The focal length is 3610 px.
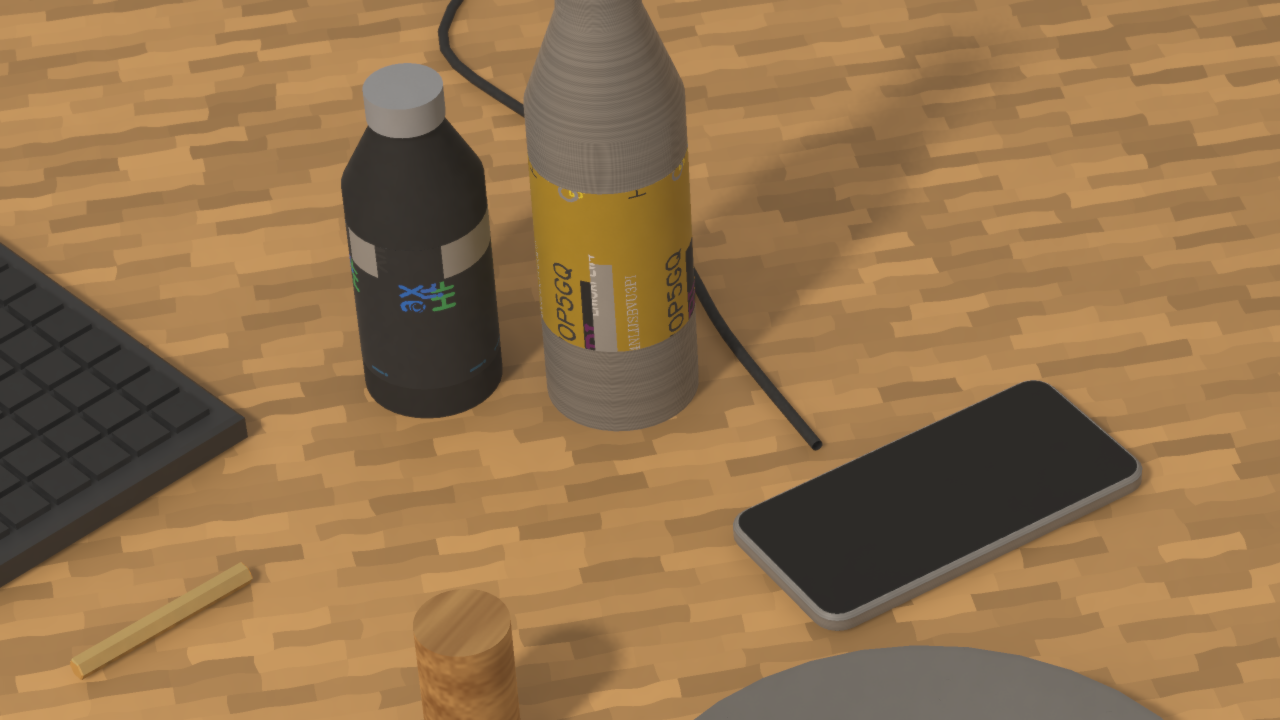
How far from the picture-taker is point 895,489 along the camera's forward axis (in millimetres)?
1353

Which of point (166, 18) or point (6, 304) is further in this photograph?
point (166, 18)

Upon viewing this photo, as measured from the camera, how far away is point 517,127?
5.110ft

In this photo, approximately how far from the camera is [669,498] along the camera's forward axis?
1.367 meters

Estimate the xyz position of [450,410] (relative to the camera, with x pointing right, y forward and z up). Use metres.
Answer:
(-0.074, 1.409, -0.020)

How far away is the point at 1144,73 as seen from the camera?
1.566 metres

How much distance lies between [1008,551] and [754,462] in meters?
0.109

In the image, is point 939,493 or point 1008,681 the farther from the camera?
point 939,493

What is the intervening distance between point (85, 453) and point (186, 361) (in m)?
0.081

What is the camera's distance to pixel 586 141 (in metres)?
1.312

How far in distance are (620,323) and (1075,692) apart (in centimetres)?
23.5

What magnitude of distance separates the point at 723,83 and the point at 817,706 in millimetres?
402

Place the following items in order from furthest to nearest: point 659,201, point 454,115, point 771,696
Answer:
point 454,115 > point 659,201 > point 771,696

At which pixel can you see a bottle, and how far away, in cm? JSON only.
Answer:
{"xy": [420, 251], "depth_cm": 135.8}

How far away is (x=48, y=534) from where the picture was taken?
4.428 feet

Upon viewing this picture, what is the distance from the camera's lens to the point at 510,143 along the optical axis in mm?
1549

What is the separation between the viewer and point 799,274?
146.9 cm

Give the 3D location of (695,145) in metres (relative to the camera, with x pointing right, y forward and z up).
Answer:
(0.024, 1.541, 0.092)
